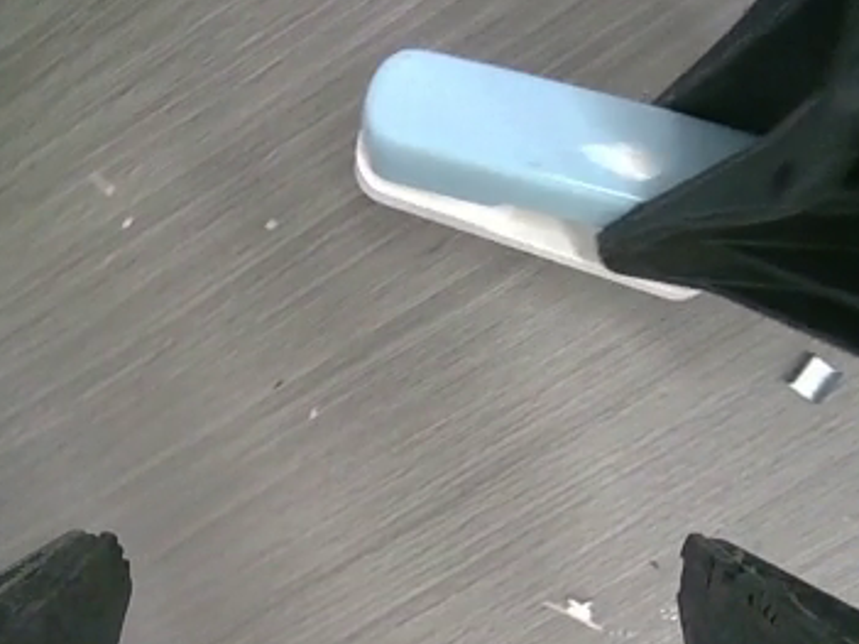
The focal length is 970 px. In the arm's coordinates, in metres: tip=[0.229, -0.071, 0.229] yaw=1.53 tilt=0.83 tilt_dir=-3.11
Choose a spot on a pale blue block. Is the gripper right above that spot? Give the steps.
Pale blue block: pixel (461, 131)
Spot straight below the gripper: (449, 453)
Gap right in the picture ≈ 0.008 m
Gap up in the picture ≈ 0.083 m
Picture right, in the arm's axes = (cos(yaw), sin(yaw)) = (cos(1.53), sin(1.53)) = (0.041, 0.999)
Picture up, in the arm's axes = (-sin(yaw), cos(yaw)) = (-0.999, 0.041)
Move = gap right * picture right + gap up * picture up = 0.008 * (0.041, 0.999) + 0.083 * (-0.999, 0.041) = (-0.083, 0.011) m
Goal = tip + move = (0.229, -0.071) + (-0.083, 0.011) = (0.146, -0.060) m
Length of the move = sqrt((-0.083)^2 + 0.011^2) = 0.084 m
Lined up (within 0.02 m)? 0.084 >= 0.02, so no
